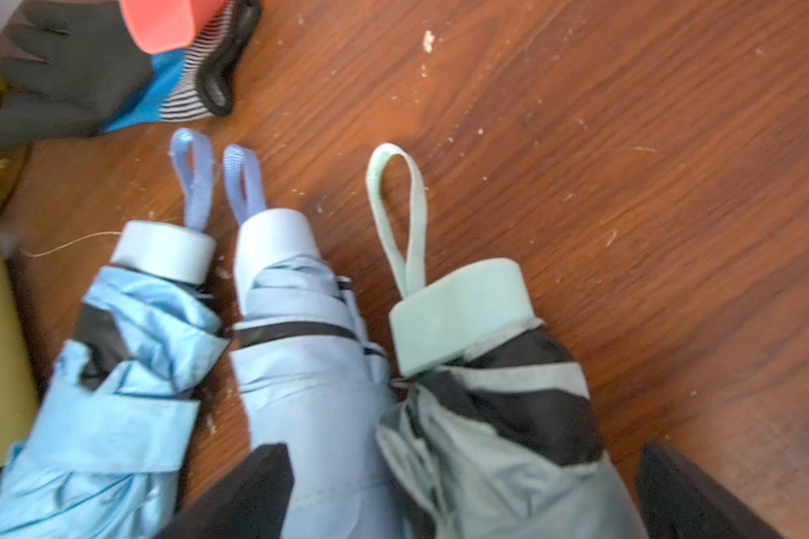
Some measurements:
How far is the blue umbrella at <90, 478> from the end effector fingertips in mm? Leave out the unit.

192

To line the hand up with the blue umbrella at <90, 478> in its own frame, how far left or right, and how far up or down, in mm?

left: 168 / down: 79

